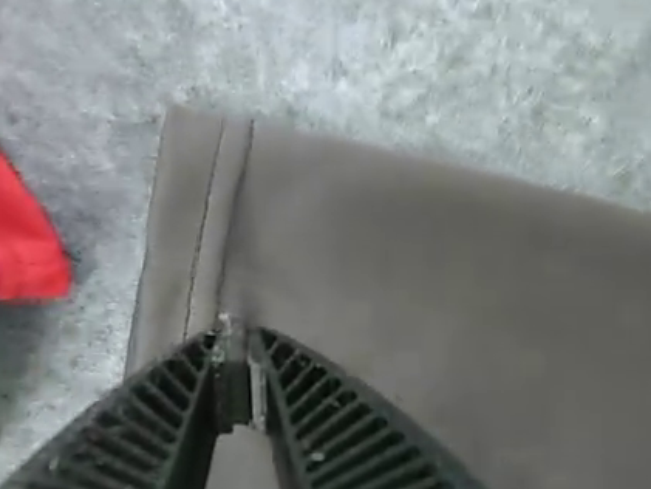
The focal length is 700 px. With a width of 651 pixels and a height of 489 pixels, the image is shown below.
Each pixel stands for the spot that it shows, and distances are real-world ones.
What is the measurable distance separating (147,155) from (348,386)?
0.081 meters

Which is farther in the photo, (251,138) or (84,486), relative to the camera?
(251,138)

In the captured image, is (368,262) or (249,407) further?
(368,262)

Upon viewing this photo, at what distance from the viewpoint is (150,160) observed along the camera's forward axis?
0.160 m

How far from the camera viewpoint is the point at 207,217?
0.156 meters

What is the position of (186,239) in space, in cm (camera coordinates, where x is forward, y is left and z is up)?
(15.7, 3.1, 0.1)

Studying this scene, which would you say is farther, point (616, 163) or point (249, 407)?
point (616, 163)

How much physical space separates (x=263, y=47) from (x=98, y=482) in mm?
103

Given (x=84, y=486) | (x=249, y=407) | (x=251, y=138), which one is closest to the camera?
(x=84, y=486)

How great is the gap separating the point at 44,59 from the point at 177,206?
44mm

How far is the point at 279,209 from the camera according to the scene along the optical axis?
0.158 m

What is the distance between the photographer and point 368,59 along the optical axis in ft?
0.524

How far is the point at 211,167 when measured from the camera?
0.511 ft

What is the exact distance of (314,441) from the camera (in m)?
0.097

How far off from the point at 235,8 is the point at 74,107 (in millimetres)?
43

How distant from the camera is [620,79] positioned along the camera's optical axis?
6.54 inches

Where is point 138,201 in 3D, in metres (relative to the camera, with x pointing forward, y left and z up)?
(0.162, 0.044, 0.010)

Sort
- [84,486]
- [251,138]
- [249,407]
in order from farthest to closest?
[251,138]
[249,407]
[84,486]

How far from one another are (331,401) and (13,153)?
100 mm

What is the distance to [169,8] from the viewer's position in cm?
15.3

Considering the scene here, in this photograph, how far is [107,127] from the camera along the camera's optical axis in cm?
15.8

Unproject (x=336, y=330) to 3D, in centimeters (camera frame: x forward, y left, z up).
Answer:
(16.4, -0.2, -2.0)
